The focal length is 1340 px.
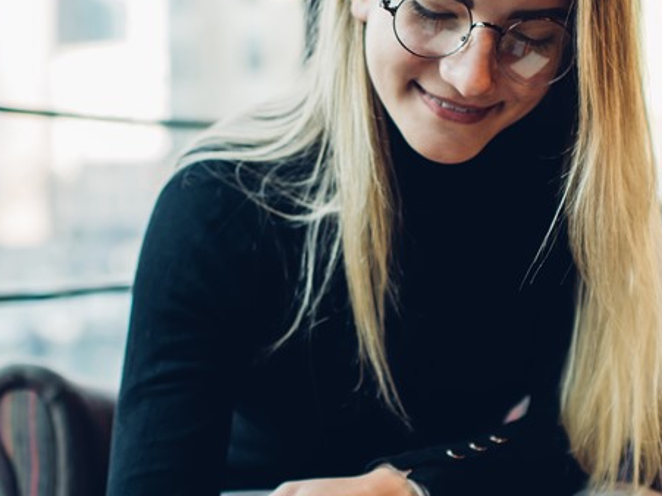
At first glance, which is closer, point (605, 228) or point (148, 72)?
point (605, 228)

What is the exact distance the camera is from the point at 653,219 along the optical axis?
138 cm

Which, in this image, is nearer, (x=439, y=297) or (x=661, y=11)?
(x=439, y=297)

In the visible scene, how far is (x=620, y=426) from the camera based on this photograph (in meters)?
1.37

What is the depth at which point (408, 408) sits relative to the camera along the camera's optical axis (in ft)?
4.54

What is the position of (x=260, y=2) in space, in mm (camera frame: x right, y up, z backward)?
(-160, 559, -3040)

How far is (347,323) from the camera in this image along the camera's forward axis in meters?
1.33

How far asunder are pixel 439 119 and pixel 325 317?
0.23 meters

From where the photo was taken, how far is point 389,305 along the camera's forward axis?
135 centimetres

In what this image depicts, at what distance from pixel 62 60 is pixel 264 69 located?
2.15 ft

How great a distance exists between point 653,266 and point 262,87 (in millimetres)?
1804

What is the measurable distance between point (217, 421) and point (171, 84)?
1.78m

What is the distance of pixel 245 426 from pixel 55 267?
3.78 feet

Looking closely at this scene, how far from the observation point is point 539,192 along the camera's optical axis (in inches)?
55.6

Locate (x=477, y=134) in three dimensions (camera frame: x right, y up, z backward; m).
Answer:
(0.14, 0.11, -1.24)

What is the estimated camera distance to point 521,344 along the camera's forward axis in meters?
1.45

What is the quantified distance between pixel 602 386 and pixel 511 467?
0.50ft

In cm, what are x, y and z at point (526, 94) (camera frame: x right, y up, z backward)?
(18, 14, -122)

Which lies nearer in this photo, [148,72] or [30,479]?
[30,479]

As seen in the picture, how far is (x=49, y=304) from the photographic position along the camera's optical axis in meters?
2.44

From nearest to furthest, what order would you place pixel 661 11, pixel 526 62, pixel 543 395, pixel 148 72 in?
pixel 526 62 < pixel 543 395 < pixel 148 72 < pixel 661 11

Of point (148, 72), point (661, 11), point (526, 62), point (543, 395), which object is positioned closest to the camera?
point (526, 62)

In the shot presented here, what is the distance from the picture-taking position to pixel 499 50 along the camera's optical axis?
1.18 meters
